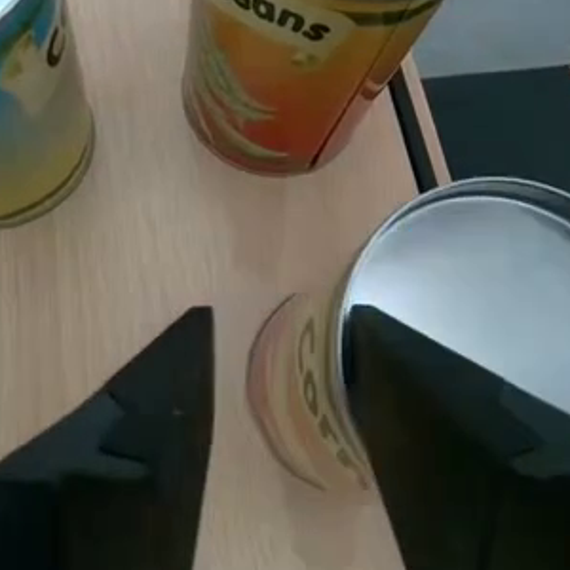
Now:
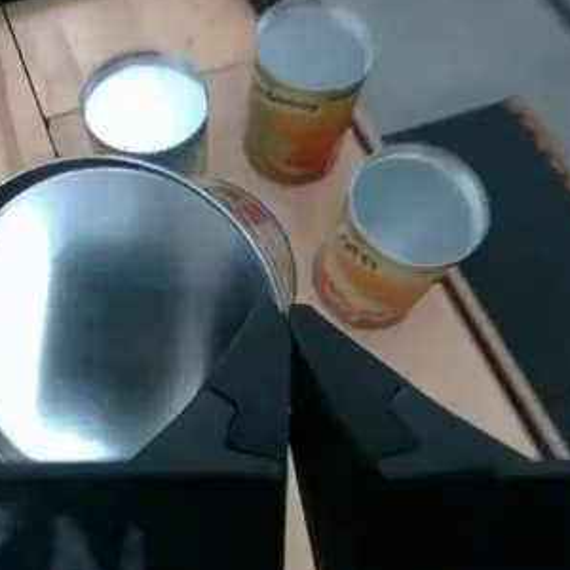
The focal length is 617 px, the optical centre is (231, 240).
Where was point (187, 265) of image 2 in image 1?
moved
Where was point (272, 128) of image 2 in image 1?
[228, 60]
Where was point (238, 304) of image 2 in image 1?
moved
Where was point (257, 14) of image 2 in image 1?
out of view
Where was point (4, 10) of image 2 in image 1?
out of view
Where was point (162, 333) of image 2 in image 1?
out of view
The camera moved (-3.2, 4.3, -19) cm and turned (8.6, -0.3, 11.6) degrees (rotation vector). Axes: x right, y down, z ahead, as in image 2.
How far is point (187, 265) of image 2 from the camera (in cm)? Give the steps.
Match in image 1: it moved, so can't triangulate
Depth ~ 13.8 cm
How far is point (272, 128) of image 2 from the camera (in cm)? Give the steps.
Match in image 1: (228, 60)
Lens distortion: small
Corrected for the turn = (228, 60) rotated by (-8.6, 0.3, -11.6) degrees = (205, 160)
Parallax in x = 205 - 272 = -67 px
Pixels from centre = 205 - 231 = -26 px
Depth = (focal length * move right - pixels from centre * move ahead) / parallax = (617 * (-3.2) - (-26) * (-19)) / (-67) = (-1974.4 - 494) / (-67) = -2468.4 / (-67) = 36.8 cm
